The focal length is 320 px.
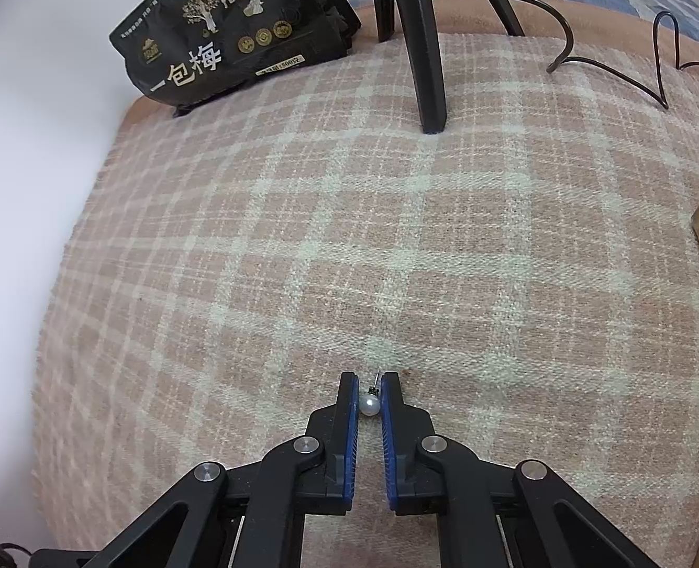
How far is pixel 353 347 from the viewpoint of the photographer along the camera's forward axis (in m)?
0.129

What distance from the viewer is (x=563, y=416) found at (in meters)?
0.089

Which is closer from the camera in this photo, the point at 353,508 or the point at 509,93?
the point at 353,508

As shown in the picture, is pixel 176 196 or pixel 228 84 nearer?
pixel 176 196

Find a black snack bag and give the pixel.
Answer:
[234,30]

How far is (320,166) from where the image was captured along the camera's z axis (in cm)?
17.3

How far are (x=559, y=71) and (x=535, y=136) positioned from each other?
7.2cm

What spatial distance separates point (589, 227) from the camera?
0.107 meters

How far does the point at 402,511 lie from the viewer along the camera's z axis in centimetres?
6.1

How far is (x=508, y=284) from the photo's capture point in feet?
0.373

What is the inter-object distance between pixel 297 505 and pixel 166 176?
28.6 centimetres

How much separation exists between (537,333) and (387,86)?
0.174m

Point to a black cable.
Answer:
(611, 72)

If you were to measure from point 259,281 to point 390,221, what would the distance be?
0.071 meters

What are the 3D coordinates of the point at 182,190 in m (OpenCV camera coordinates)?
(-0.134, -0.075, 0.225)

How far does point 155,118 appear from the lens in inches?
13.20

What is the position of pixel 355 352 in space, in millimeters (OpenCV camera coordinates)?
(2, 27, 128)

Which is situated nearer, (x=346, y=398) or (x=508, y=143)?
(x=346, y=398)

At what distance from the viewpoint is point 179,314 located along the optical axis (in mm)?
177
